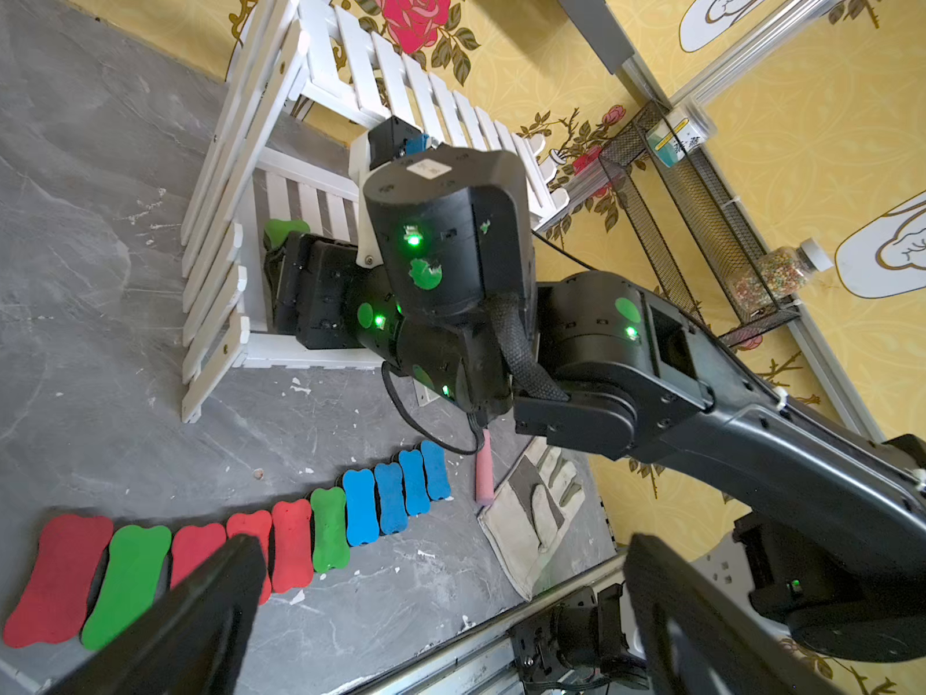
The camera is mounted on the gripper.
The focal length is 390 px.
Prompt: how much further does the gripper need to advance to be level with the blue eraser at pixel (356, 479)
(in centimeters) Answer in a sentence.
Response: The forward distance from the fingertips along the approach axis to the blue eraser at pixel (356, 479) is 25.4cm.

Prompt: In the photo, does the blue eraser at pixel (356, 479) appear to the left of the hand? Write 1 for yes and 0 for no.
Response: 1

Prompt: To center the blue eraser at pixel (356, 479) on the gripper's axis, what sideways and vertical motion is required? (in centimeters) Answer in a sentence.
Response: To line the gripper up with the blue eraser at pixel (356, 479) in its own frame, it should move 9.0cm to the left and 23.7cm down.

